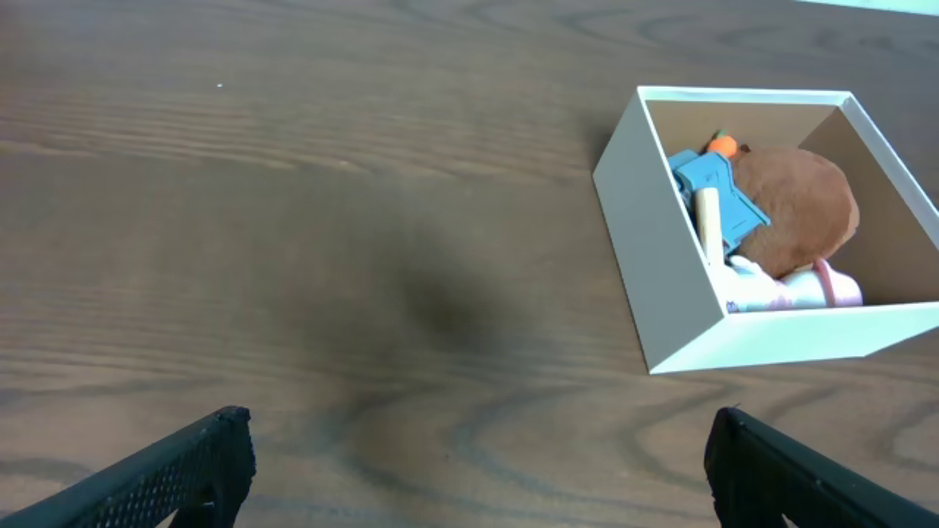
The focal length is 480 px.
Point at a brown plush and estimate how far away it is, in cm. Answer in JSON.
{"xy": [790, 181], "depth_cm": 34.2}
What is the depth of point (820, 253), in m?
0.343
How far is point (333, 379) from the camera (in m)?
0.319
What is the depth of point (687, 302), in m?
0.292
